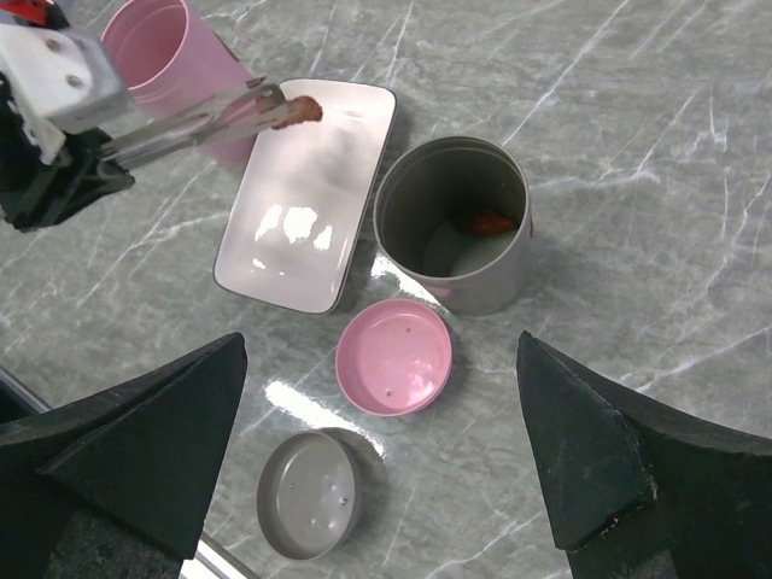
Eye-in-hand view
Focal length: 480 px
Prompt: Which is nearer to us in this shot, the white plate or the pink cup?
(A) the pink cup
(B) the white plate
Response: A

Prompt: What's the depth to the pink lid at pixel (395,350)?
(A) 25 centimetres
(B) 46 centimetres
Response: B

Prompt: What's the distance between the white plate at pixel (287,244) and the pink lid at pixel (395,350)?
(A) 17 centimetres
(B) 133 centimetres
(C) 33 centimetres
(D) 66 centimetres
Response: A

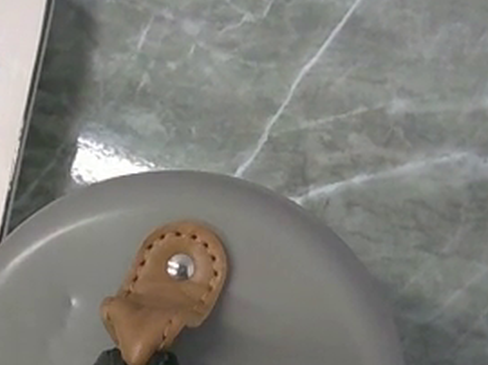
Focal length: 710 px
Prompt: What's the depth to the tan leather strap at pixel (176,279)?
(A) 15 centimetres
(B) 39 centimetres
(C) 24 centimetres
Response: A

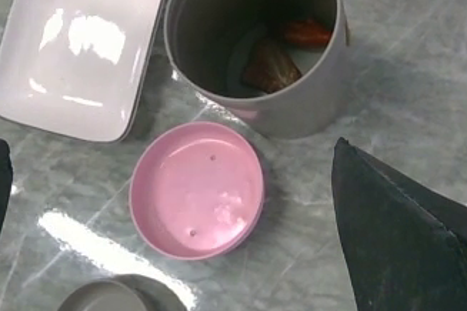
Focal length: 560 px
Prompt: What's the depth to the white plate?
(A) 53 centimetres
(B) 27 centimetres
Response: A

